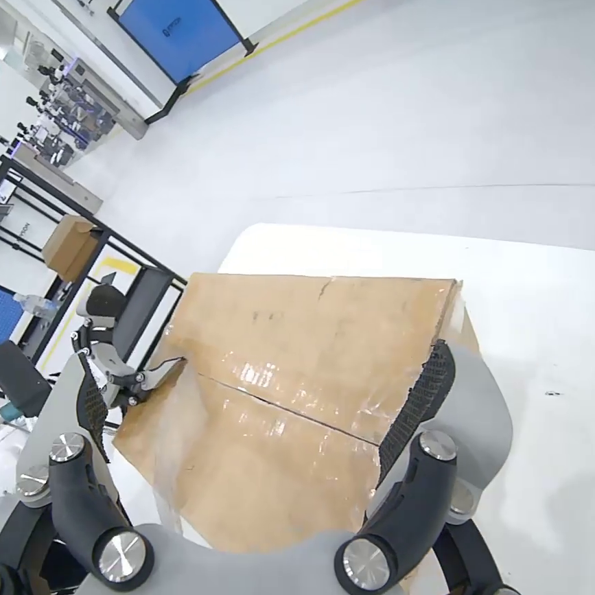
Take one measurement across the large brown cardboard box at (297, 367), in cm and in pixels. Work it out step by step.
Actual span ~ 24.7 cm
Edge pixels: (195, 527), (355, 278)
Span in the image = sqrt((355 - 195)**2 + (527 - 278)**2) = 296 px
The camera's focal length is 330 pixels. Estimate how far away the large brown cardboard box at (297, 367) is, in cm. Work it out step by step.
Depth = focal length * actual span / span in the image = 330 * 24.7 / 296 = 27.5 cm
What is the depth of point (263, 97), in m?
2.525
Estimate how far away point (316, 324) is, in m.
0.275
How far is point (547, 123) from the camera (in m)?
1.025
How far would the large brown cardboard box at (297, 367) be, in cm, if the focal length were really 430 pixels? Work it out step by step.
Depth = focal length * actual span / span in the image = 430 * 24.7 / 296 = 35.9 cm
